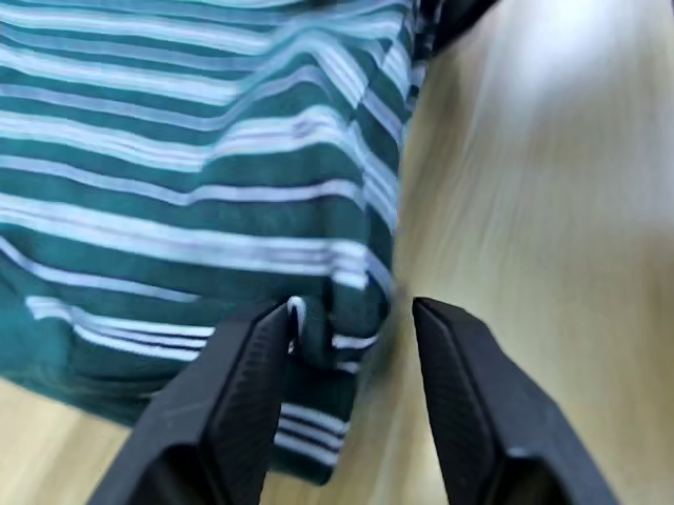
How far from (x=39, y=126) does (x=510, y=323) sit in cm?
21.0

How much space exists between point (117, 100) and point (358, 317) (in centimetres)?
15.4

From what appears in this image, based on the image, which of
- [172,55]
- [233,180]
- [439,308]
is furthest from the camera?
[172,55]

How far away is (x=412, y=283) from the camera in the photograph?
0.352ft

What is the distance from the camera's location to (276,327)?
82 millimetres

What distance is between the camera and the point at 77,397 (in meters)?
0.098

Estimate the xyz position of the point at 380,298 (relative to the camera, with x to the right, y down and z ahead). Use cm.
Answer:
(1.2, 0.8, 9.7)

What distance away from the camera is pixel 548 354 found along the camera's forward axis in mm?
102

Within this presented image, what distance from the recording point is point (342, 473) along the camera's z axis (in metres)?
0.090

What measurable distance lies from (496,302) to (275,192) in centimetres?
8.4

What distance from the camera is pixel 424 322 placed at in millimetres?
84

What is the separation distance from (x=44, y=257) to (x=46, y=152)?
52 millimetres

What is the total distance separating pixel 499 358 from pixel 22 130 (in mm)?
205

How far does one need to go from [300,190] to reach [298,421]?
71 mm

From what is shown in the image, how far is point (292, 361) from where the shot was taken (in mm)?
92

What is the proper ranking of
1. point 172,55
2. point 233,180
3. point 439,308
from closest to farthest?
point 439,308 < point 233,180 < point 172,55

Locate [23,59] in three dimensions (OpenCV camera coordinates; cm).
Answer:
(-16.3, -10.9, 15.7)

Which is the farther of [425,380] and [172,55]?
[172,55]

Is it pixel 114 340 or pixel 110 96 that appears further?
pixel 110 96

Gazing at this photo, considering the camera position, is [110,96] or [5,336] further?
[110,96]

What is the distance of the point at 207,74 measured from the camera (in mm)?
153

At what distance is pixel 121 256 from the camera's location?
115 mm

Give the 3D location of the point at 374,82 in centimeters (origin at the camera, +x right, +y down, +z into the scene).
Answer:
(1.3, -7.4, 12.5)
